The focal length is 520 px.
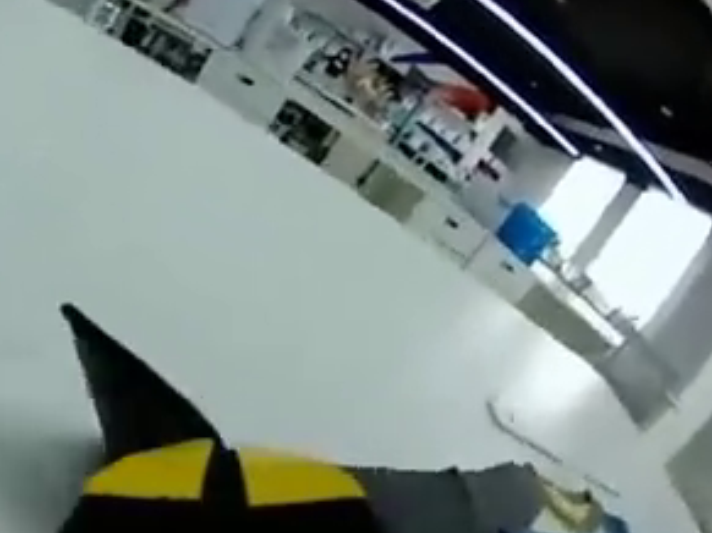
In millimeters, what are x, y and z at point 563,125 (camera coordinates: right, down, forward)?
(3064, -1881, 6759)

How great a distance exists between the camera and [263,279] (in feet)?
1.369

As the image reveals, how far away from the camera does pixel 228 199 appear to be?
52.3 centimetres

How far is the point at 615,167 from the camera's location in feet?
21.312

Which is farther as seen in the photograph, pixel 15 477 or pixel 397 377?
pixel 397 377

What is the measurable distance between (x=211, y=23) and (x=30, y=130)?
201.3cm

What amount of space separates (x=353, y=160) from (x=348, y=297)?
460.2 centimetres

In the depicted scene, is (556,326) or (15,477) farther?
(556,326)

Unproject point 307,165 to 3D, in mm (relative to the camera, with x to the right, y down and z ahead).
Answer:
(-90, -192, 963)

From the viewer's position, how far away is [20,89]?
1.304ft

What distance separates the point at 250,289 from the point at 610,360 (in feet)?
10.232

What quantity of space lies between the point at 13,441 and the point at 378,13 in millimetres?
7095

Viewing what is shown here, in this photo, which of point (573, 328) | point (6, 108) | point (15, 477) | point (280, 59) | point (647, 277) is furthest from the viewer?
point (647, 277)

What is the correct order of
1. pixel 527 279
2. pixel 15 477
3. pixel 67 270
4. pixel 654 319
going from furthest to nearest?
pixel 654 319
pixel 527 279
pixel 67 270
pixel 15 477

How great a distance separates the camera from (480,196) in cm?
316.0

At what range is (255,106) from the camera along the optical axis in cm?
220.4

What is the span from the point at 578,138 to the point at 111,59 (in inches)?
285.24

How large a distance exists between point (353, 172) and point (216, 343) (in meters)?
4.796

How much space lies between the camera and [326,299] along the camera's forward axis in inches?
18.75

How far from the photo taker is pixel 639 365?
9.209 ft

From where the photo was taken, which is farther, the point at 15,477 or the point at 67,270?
the point at 67,270

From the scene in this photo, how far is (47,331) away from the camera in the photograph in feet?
0.683

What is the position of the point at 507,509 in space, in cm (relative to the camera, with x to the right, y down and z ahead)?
(13.0, 18.8, 36.3)
